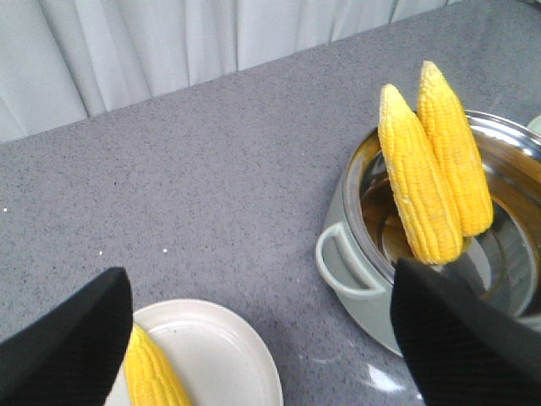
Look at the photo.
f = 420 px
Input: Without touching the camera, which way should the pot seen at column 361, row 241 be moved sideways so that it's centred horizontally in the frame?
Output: Left.
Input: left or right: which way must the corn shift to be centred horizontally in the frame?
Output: Left.
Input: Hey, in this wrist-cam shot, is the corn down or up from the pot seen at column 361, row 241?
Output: Up.
